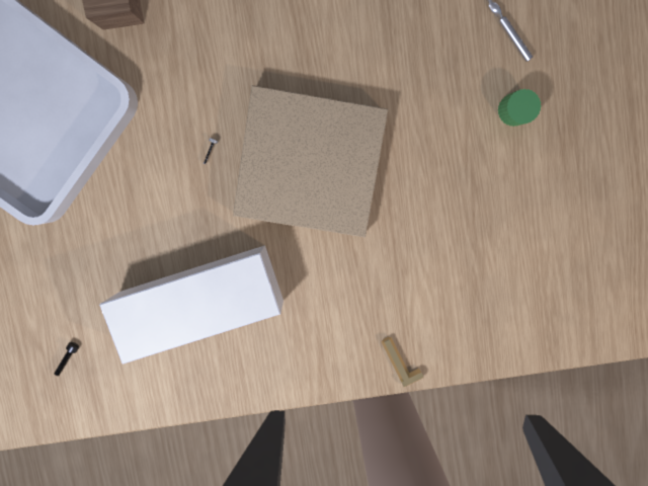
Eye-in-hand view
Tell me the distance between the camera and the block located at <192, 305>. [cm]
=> 39.7cm.
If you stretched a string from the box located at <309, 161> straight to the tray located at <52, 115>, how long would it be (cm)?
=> 20.4cm.
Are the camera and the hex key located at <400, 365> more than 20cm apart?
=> Yes.
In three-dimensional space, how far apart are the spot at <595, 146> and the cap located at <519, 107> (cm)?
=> 7.9cm.
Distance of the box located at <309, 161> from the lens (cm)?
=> 40.8cm.
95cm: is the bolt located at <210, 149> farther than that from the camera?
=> No.
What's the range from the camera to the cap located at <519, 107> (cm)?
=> 40.7cm.
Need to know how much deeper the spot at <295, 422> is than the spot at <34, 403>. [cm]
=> 70.8cm.
